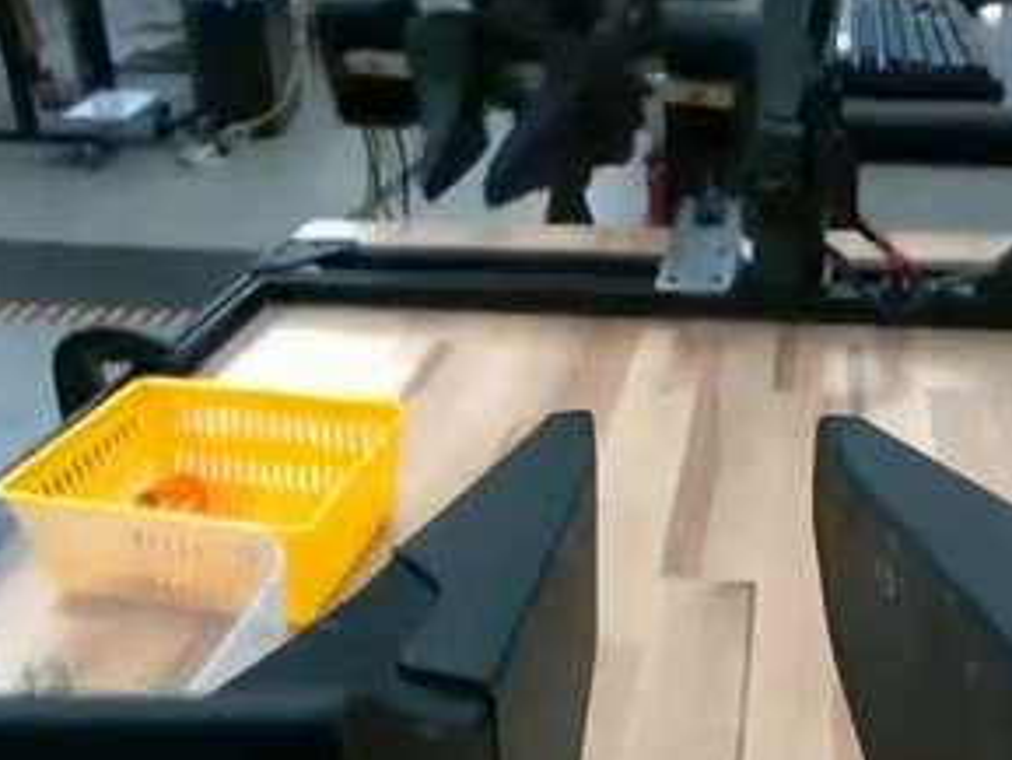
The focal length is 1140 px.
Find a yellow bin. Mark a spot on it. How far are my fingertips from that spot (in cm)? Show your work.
Where the fingertips would meet: pixel (711, 465), depth ≈ 11.0 cm
Yellow bin: pixel (288, 453), depth ≈ 56.1 cm
Ahead = object depth - fingertip depth = 56.1 - 11.0 = 45.1 cm
Right of the fingertips ≈ -16.7 cm
Down from the fingertips ≈ 7.4 cm
Straight-line distance = √(ahead² + right² + down²) = √(45.1² + (-16.7)² + 7.4²) = 48.7 cm
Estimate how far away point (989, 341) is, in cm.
71.4
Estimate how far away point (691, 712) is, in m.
0.426
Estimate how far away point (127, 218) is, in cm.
374.3
